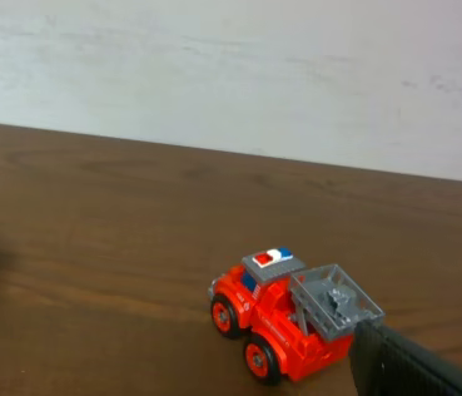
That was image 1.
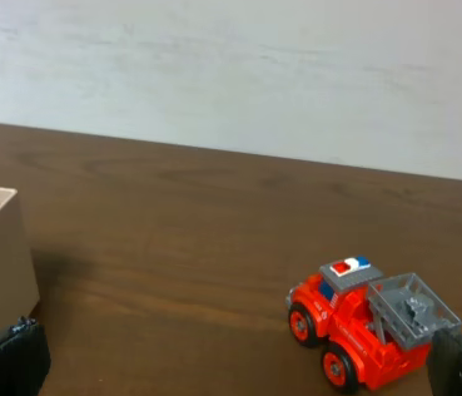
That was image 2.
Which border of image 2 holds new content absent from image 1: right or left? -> left
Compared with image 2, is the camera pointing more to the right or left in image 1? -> right
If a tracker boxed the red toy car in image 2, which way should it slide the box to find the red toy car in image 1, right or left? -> left
